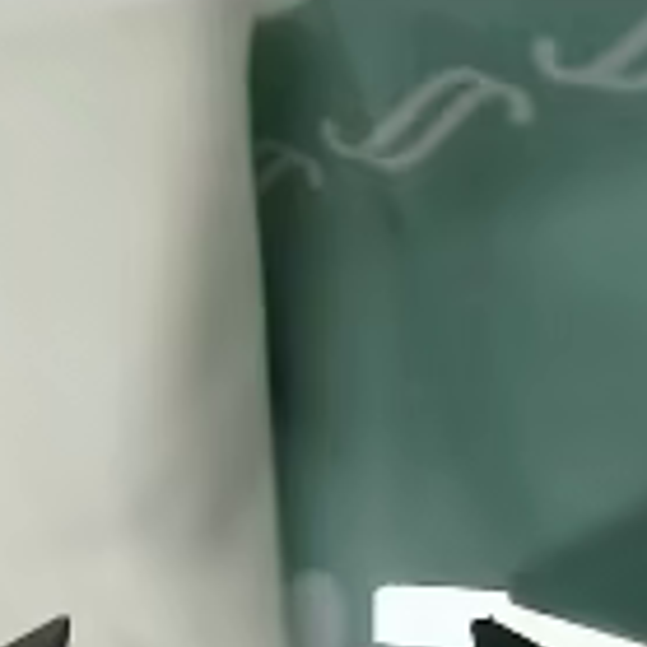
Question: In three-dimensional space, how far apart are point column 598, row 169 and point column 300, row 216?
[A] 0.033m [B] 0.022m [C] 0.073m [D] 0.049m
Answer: [D]

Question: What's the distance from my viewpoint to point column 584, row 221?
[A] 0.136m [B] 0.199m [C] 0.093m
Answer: [A]

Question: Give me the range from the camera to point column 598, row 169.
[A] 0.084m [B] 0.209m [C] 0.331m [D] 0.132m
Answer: [D]

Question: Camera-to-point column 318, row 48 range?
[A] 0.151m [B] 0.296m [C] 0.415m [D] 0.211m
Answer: [A]

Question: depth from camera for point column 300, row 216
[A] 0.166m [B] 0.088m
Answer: [A]

